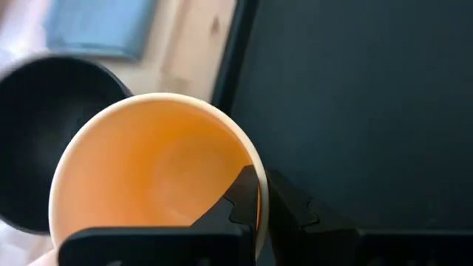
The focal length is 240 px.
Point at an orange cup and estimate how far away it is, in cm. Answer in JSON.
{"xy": [155, 158], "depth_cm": 13.8}
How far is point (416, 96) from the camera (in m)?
0.277
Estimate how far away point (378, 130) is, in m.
0.273
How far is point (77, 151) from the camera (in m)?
0.105
